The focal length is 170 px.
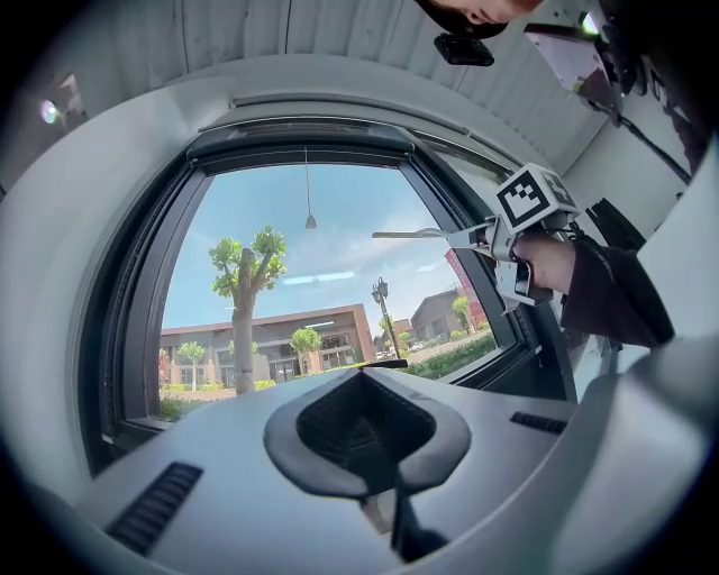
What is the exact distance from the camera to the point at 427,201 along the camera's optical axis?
51.0 centimetres

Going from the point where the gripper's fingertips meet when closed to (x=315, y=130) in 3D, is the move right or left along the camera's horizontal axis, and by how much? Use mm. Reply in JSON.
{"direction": "left", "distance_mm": 156}

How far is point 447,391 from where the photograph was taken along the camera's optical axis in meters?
0.07

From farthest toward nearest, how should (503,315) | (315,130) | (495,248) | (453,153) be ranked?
1. (453,153)
2. (315,130)
3. (503,315)
4. (495,248)

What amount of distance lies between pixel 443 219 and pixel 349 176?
0.36 meters

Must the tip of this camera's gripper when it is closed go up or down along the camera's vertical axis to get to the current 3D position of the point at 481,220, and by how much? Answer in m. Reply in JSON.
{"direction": "up", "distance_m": 0.231}

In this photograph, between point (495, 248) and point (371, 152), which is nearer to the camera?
point (495, 248)

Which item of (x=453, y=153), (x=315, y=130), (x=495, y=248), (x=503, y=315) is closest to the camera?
(x=495, y=248)

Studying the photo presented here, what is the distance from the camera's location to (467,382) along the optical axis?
21.9cm

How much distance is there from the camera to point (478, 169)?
1355 mm

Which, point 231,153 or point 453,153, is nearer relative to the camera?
point 231,153

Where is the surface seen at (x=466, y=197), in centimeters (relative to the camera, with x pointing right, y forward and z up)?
(31.3, 41.0, 26.1)

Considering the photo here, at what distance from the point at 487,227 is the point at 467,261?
9.12 inches

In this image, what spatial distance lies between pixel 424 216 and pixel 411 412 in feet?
1.87

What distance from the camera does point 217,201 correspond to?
42.4 centimetres

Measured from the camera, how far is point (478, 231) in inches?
8.45

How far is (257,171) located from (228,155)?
12.4cm

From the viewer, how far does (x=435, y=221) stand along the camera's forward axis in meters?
0.49

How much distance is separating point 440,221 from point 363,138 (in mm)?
403

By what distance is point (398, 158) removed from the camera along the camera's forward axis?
1.799 feet

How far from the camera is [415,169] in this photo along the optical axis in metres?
0.53

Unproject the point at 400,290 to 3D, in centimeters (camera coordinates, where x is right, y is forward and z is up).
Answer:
(9.9, 39.4, -0.8)

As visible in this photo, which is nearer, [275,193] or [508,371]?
[508,371]

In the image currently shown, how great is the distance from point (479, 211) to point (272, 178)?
2.165 ft

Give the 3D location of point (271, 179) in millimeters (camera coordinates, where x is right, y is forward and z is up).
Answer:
(-301, 489, 372)

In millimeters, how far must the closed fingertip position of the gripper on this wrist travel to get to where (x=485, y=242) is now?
235

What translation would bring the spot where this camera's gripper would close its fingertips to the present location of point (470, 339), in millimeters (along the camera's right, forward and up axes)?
(267, 255, -78)
